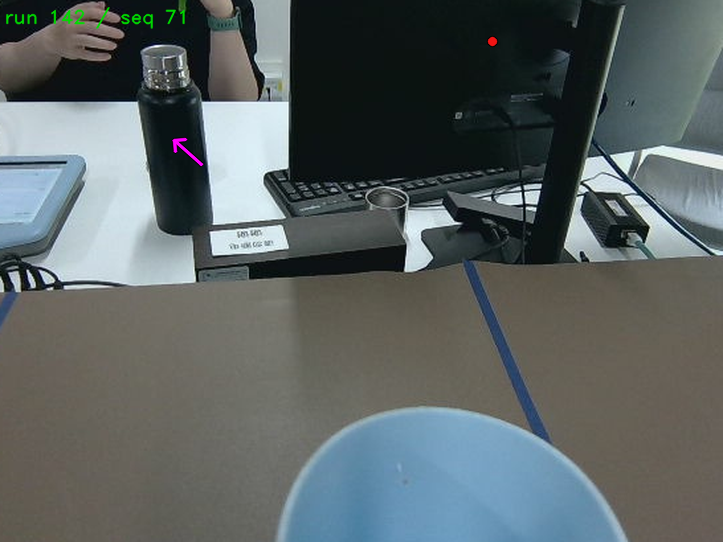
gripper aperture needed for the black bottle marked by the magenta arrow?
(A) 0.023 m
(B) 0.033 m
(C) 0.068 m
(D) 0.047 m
(C)
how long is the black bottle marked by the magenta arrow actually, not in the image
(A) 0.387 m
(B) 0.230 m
(B)
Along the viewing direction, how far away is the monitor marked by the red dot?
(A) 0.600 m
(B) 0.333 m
(A)
